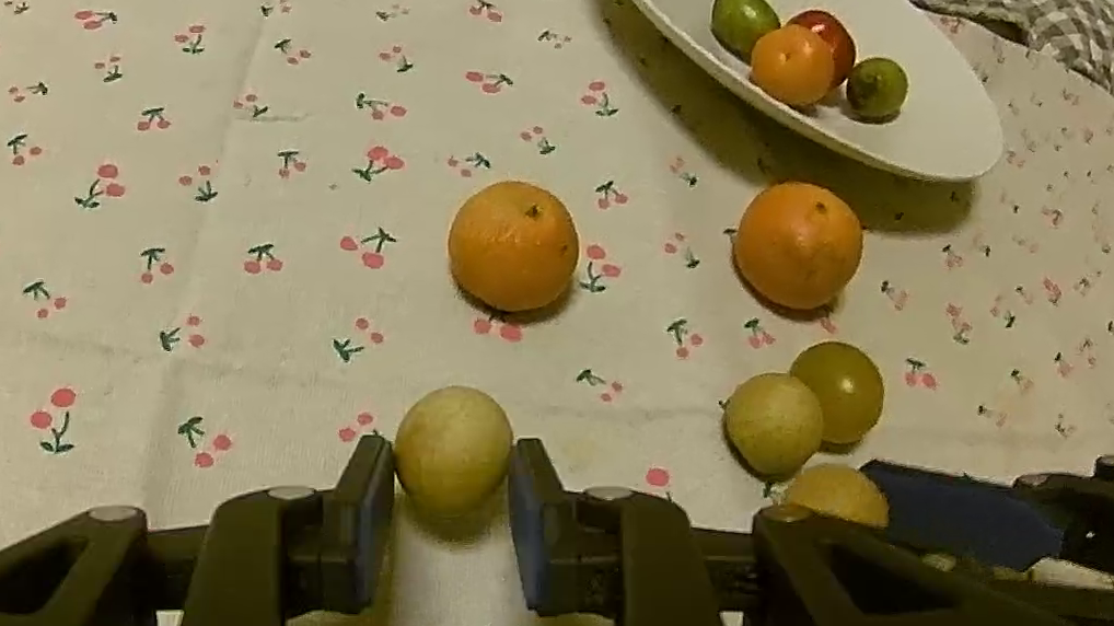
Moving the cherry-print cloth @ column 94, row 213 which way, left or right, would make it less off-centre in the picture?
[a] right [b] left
[a]
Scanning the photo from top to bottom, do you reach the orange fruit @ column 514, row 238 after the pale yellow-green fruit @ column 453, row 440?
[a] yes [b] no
[b]
